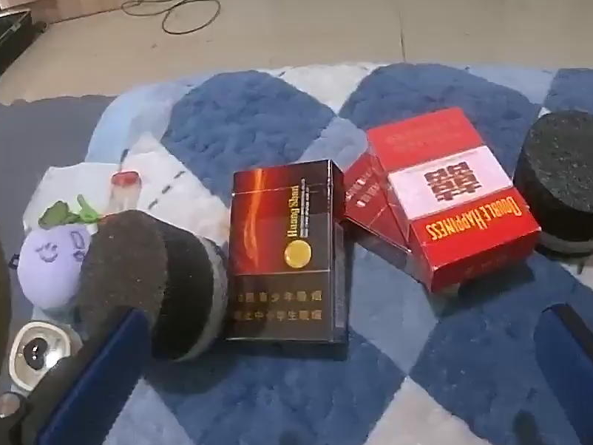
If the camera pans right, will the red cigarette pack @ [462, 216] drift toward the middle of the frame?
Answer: Yes
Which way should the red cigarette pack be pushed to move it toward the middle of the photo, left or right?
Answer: Left
